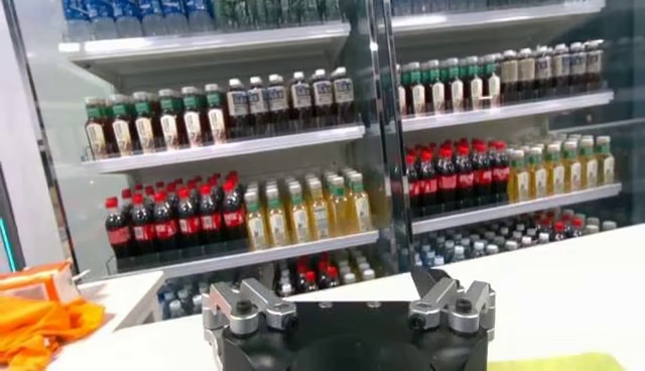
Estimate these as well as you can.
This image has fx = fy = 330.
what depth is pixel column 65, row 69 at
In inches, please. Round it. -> roughly 41 inches
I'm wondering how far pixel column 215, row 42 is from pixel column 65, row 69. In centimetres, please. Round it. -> roughly 48 centimetres
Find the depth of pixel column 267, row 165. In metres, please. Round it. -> roughly 1.37 metres
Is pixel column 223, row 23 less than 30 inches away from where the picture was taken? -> no
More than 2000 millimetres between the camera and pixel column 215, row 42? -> no
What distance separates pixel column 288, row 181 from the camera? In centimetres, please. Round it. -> roughly 121 centimetres
